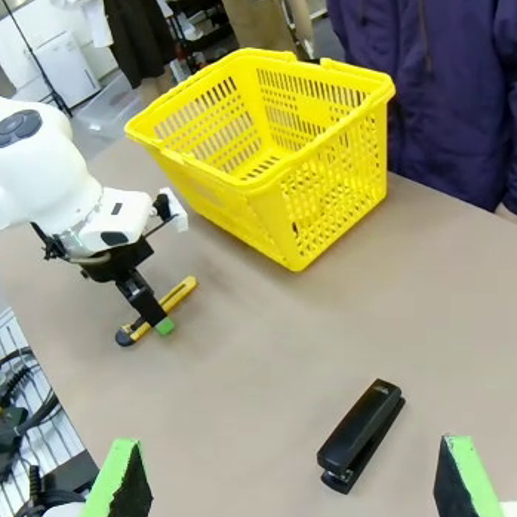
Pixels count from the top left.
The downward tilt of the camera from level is 41 degrees.
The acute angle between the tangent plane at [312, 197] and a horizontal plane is 78 degrees.
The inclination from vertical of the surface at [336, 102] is 9 degrees.
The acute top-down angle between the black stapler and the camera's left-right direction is 48 degrees.
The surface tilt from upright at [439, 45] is 9 degrees.
